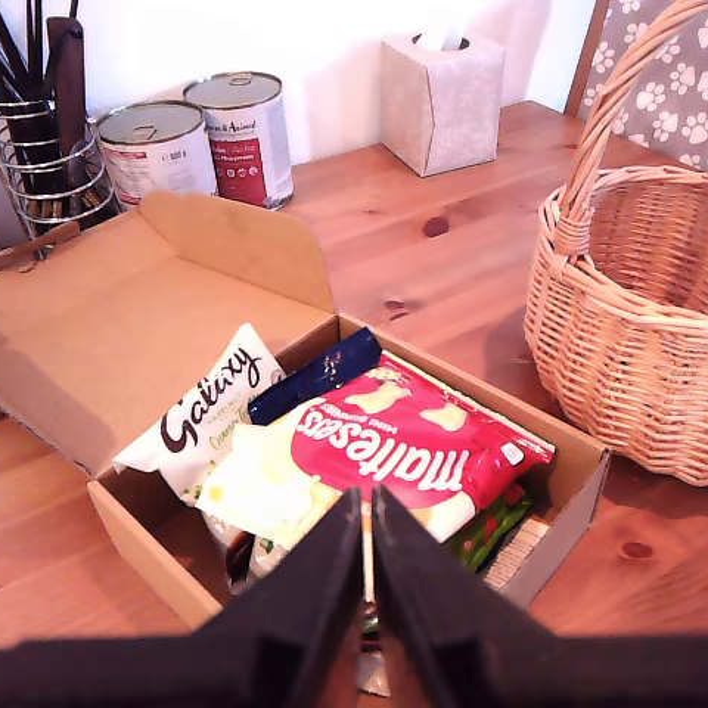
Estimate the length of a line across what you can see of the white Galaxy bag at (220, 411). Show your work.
True size: about 9.6 cm
Edge pixels: (161, 474), (273, 357)
Size in pixels = sqrt((273 - 161)^2 + (474 - 357)^2) = 162 px
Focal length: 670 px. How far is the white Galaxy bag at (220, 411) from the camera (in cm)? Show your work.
Distance = focal length * true size / size in pixels = 670 * 9.6 / 162 = 39.7 cm
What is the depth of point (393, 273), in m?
0.606
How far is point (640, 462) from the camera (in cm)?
39.8
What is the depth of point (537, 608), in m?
0.355
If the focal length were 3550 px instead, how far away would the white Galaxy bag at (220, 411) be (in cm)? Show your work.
Distance = focal length * true size / size in pixels = 3550 * 9.6 / 162 = 210.4 cm
